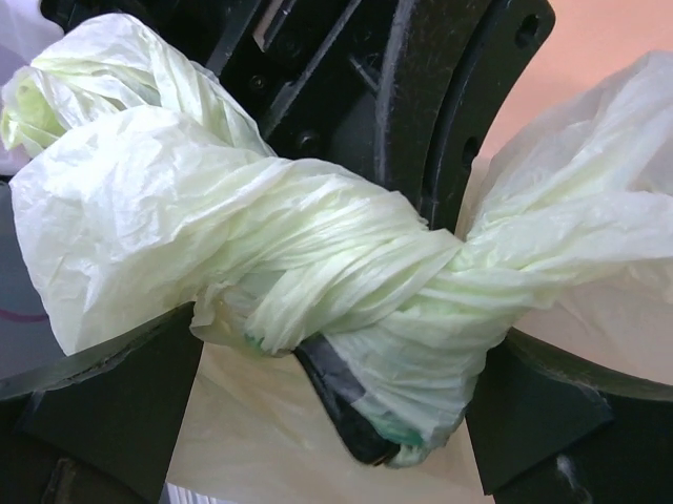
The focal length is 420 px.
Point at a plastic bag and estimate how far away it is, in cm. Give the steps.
Location: (139, 202)
Opposite edges: (21, 245), (571, 284)
Size in the image = √((571 - 21)² + (284 - 245)²) = 551 px
Real size ≈ 14.2 cm
Depth = focal length × real size / size in the image = 420 × 14.2 / 551 = 10.8 cm
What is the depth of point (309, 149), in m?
0.111
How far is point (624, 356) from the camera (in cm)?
22.4
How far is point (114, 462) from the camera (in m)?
0.090
